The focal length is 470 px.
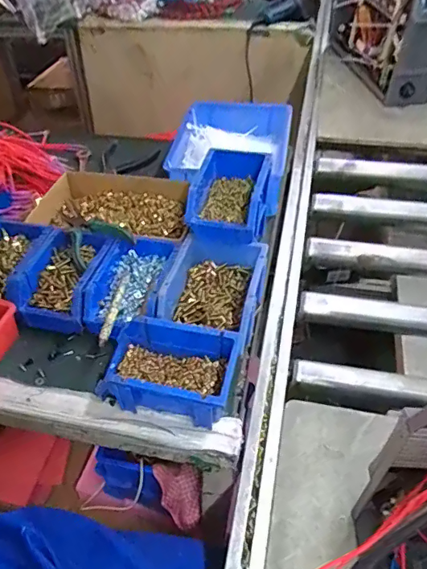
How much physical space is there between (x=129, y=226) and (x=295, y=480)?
480 millimetres

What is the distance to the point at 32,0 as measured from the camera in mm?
1729

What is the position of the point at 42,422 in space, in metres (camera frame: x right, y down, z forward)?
(-0.214, 0.172, 0.544)

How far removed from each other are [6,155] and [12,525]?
708 mm

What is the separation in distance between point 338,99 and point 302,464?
1.00 meters

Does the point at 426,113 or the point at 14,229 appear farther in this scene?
the point at 426,113

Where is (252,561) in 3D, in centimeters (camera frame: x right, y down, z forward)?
(4.2, 29.4, 45.6)

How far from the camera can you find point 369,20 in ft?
4.75

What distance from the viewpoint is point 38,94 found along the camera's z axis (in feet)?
7.89

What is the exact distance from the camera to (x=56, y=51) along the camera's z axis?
2.27 m

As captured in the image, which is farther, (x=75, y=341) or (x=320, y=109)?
(x=320, y=109)

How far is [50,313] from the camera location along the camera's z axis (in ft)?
2.08

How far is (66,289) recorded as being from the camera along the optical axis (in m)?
0.67

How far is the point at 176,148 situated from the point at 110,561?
2.320 ft

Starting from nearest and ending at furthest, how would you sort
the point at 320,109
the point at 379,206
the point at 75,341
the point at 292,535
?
the point at 292,535
the point at 75,341
the point at 379,206
the point at 320,109

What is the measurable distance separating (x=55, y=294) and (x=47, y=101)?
208.8 cm

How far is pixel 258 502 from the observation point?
19.92 inches

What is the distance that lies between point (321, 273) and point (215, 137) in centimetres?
41.1

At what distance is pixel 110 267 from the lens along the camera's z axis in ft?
2.25

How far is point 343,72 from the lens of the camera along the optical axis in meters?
1.39

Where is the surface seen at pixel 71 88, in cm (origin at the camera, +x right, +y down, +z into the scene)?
(-69.3, -90.6, 240.4)

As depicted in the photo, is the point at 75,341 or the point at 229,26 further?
the point at 229,26

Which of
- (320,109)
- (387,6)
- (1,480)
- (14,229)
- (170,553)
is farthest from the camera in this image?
(387,6)
